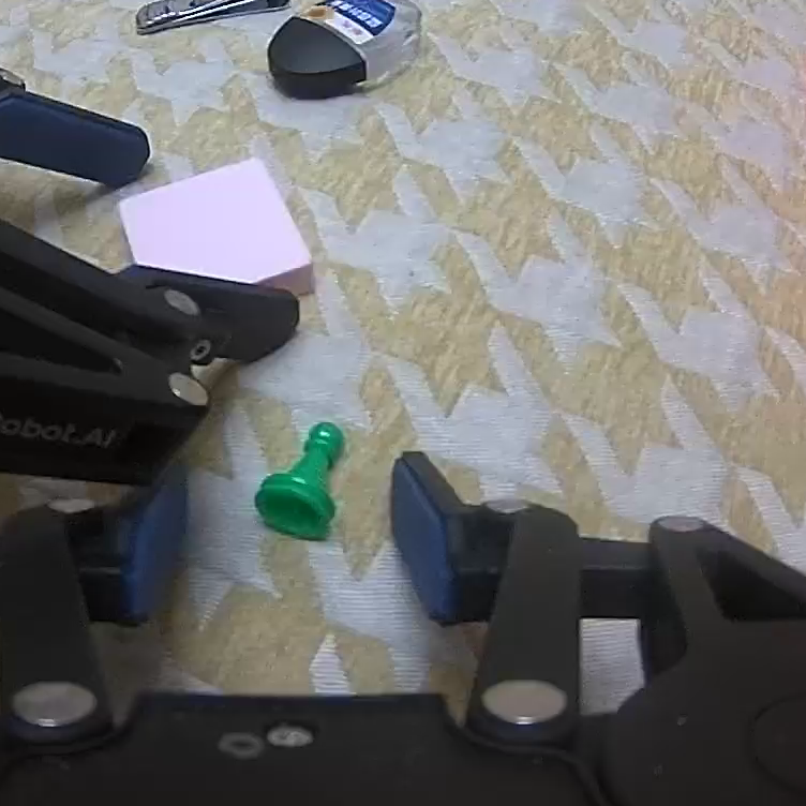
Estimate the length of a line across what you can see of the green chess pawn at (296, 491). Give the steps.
True size ≈ 2.2 cm
Edges: (290, 537), (304, 437)
Apparent size = √((304 - 290)² + (537 - 437)²) = 101 px
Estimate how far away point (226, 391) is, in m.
0.188
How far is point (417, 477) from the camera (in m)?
0.124
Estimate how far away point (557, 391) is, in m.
0.182
